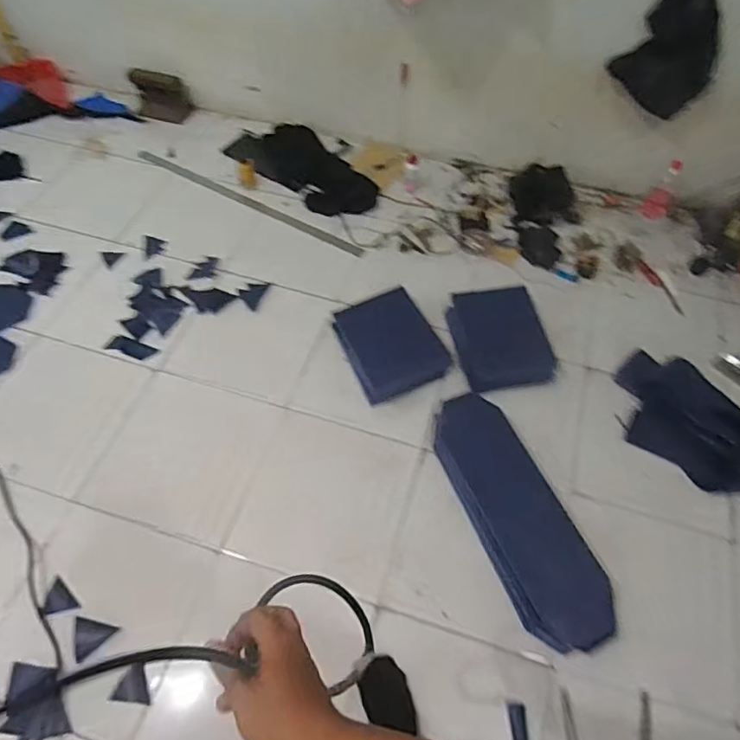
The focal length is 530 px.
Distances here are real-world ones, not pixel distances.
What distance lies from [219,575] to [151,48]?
6.217 feet

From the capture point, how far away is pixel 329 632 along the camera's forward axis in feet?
3.723

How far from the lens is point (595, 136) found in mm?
1654

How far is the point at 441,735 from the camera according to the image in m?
1.145

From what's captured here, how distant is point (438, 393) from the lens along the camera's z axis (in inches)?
60.79

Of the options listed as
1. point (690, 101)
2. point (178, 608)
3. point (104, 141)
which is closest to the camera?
point (178, 608)

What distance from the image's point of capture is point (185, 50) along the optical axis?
76.41 inches

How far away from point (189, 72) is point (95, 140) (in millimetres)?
440

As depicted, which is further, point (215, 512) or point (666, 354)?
point (666, 354)

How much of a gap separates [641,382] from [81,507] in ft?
5.088

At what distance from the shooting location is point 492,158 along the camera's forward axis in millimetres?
1868

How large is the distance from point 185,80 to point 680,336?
2004 millimetres

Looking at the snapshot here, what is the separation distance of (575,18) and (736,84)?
47.3 cm

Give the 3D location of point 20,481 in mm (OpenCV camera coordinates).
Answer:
(-870, 275, 1392)

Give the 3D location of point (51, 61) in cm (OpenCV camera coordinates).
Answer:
(-125.2, -121.8, 208.6)

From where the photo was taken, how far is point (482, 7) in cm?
151.1

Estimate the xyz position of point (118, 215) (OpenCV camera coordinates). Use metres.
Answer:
(-0.856, -0.529, 1.827)

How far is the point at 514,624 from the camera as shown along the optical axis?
48.29 inches

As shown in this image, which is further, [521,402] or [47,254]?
[47,254]

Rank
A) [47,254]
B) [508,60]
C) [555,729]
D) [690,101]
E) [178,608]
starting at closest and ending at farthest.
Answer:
[555,729]
[178,608]
[690,101]
[508,60]
[47,254]

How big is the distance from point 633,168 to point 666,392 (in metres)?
0.736

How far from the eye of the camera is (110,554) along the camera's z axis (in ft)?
4.344
